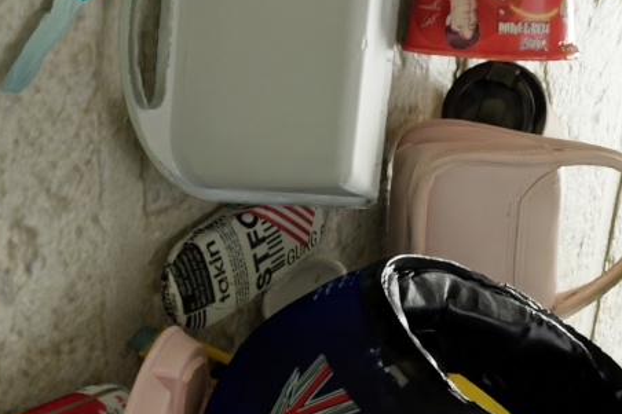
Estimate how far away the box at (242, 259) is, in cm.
87.6
